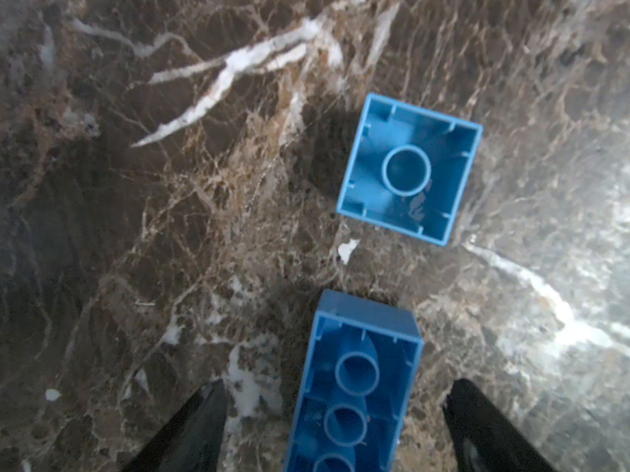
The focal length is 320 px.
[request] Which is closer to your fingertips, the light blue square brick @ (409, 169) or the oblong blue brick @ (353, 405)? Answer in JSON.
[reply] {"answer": "oblong blue brick"}
